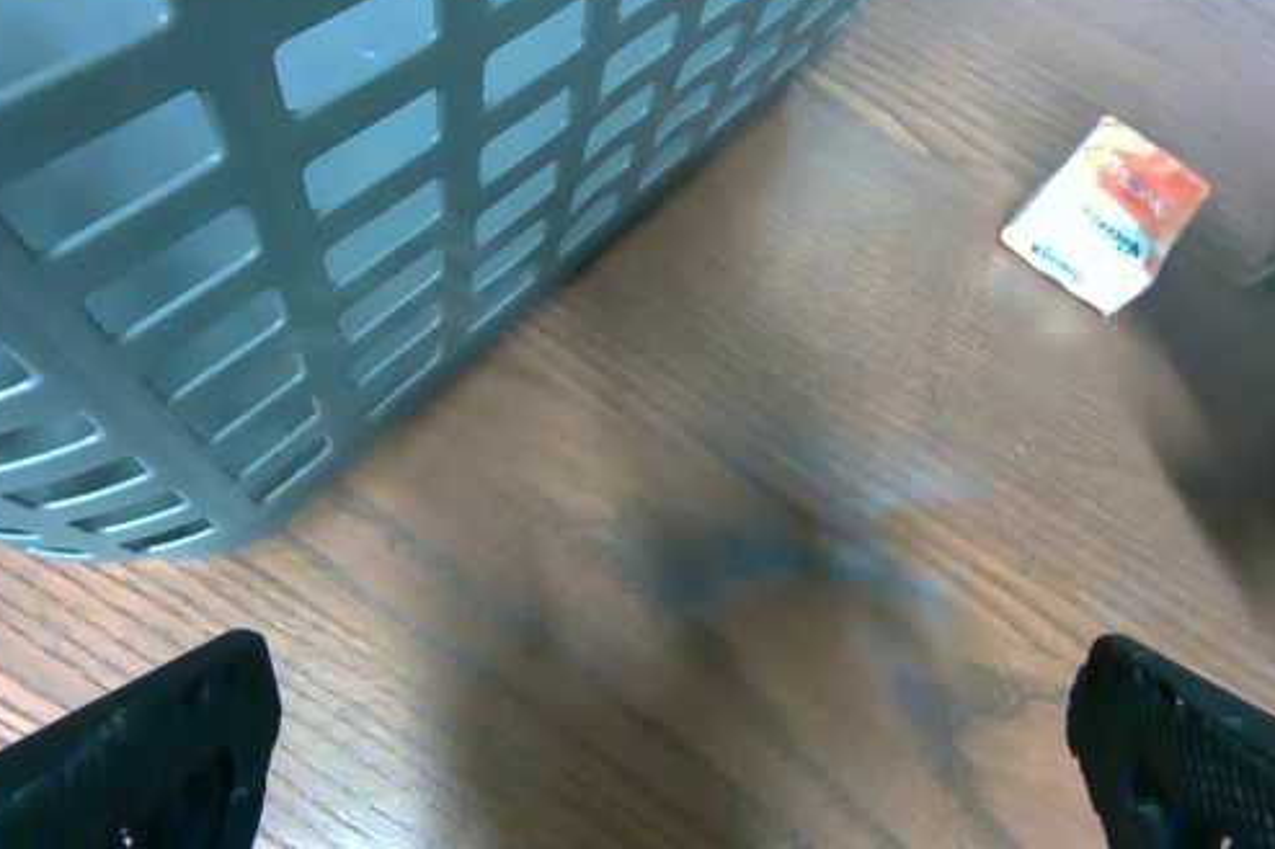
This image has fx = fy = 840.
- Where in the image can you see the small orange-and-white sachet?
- 1103,210
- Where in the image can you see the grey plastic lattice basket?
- 357,207
